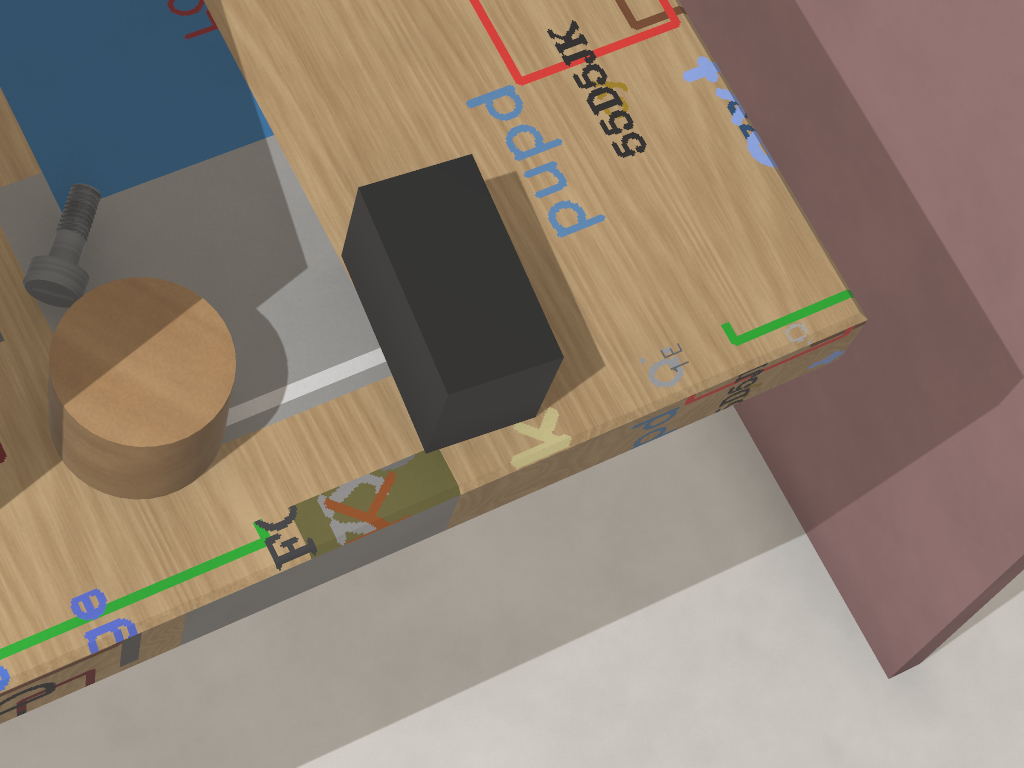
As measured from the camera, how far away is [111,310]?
22.80 inches

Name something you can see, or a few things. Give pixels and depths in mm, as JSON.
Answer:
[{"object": "bolt", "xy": [65, 252], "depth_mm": 608}]

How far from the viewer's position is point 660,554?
4.315ft

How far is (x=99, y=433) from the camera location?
567mm

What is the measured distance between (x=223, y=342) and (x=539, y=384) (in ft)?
0.254

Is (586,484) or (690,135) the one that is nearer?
(690,135)

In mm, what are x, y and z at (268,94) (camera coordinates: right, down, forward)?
(-63, -75, 648)

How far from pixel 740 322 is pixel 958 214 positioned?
448mm

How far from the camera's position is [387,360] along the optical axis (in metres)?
0.623

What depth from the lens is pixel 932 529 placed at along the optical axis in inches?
47.28

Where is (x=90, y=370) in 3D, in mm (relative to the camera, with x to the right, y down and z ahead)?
(-97, -3, 572)

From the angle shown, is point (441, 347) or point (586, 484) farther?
point (586, 484)

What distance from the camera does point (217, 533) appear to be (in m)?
0.598

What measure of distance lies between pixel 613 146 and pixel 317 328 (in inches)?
3.81

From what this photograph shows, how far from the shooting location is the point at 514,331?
0.591 metres

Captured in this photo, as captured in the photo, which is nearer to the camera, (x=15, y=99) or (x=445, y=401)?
(x=445, y=401)

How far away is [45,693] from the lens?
595mm
